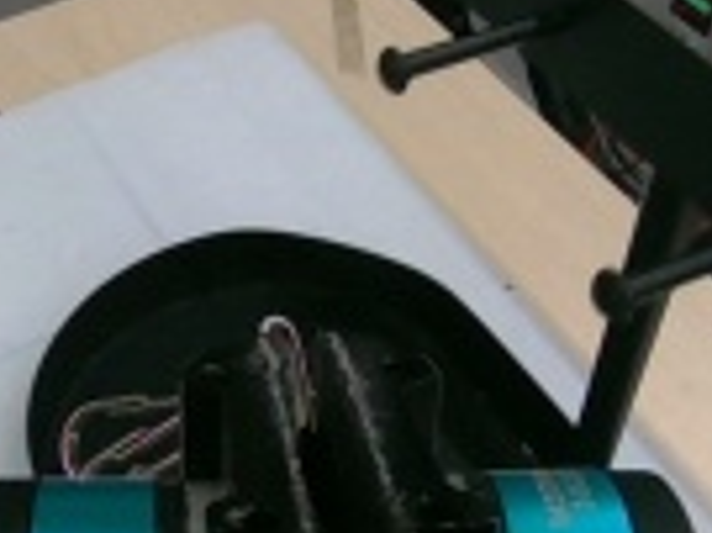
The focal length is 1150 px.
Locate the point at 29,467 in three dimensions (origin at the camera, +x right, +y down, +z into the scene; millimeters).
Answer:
(-111, 68, 376)

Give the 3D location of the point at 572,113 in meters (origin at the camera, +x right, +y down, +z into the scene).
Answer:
(0.246, -0.176, 1.429)

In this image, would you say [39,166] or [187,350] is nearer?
[187,350]

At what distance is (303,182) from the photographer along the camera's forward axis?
0.479m

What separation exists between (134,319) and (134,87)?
0.146m

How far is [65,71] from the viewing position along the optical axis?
0.557m

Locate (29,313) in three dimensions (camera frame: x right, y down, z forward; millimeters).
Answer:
(-124, 17, 423)

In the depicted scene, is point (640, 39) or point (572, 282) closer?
point (640, 39)

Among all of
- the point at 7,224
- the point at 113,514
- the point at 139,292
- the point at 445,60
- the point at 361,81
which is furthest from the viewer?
the point at 361,81

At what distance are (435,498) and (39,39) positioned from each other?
537 millimetres

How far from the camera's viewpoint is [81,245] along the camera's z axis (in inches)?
17.68

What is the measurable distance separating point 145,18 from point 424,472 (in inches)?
21.04

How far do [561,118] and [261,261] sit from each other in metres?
1.060

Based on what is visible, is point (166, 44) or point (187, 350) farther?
point (166, 44)

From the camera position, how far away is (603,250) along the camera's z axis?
0.479 meters

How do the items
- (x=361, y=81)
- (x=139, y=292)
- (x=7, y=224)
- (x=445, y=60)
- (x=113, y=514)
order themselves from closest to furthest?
(x=113, y=514) < (x=445, y=60) < (x=139, y=292) < (x=7, y=224) < (x=361, y=81)

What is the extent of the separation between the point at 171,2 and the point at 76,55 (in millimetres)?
61

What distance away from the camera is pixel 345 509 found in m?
0.089

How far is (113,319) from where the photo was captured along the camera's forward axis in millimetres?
406

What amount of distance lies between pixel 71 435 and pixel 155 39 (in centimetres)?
26.4

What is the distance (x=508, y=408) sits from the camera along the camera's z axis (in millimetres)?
383

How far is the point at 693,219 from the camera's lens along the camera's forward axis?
0.832ft

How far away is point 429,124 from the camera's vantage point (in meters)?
0.526
